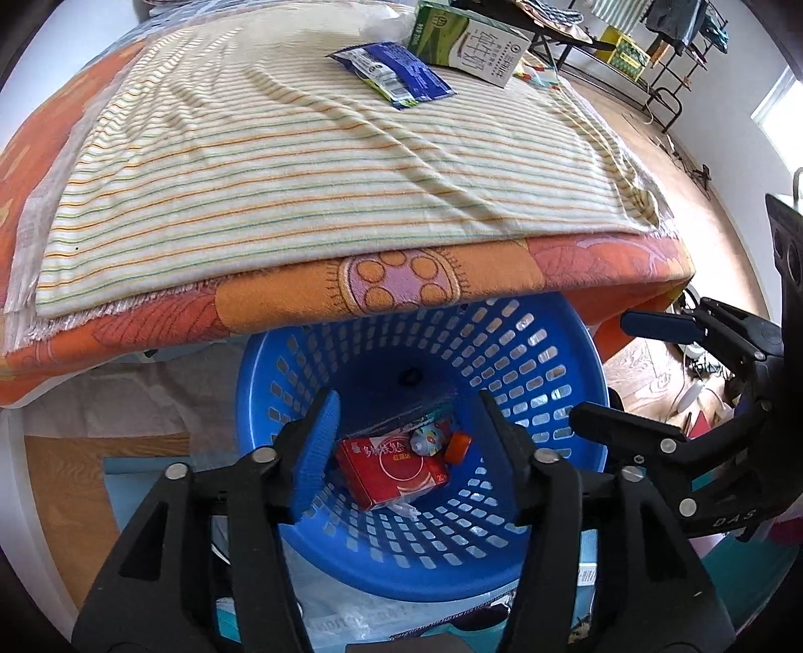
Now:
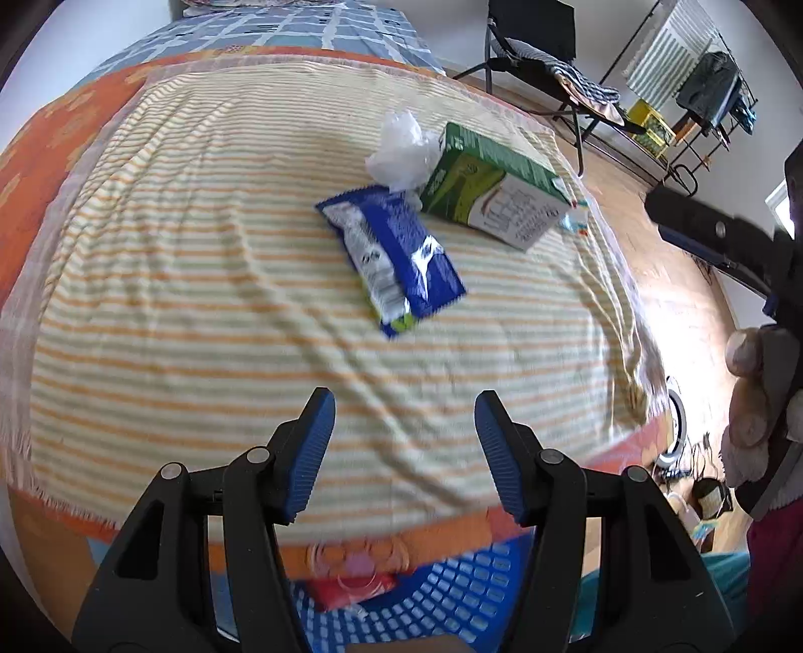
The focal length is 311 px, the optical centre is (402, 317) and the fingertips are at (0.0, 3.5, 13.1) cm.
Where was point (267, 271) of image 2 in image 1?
[292, 86]
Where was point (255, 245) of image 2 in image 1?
[279, 78]
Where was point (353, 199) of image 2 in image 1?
[354, 48]
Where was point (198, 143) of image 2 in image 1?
[216, 51]
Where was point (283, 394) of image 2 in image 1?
[312, 140]
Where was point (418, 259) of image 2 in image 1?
[413, 70]
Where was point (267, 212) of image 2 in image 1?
[284, 66]
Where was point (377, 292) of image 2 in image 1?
[384, 84]
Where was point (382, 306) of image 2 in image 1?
[390, 92]
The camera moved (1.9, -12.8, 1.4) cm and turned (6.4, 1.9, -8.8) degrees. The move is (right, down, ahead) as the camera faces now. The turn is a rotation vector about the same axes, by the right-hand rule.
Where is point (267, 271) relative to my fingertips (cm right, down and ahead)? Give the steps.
In image 1: (292, 86)
Lens distortion: too large to triangulate
Estimated depth ≈ 16.6 cm
Right of the camera ≈ -7.8 cm
Down from the camera ≈ -2.6 cm
From the fingertips = (right, down, depth) − fingertips = (-7.8, -2.6, 16.6) − (0.0, 3.5, 13.1) = (-7.8, -6.1, 3.5) cm
If I closed now, would that point be between the fingertips? no
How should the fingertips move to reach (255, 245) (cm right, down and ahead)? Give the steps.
In image 1: (279, 78)
Lens distortion: too large to triangulate
Estimated depth ≈ 17.0 cm
Right of the camera ≈ -8.9 cm
Down from the camera ≈ -4.4 cm
From the fingertips = (right, down, depth) − fingertips = (-8.9, -4.4, 17.0) − (0.0, 3.5, 13.1) = (-8.9, -7.9, 3.9) cm
If I closed now, would that point be between the fingertips? no
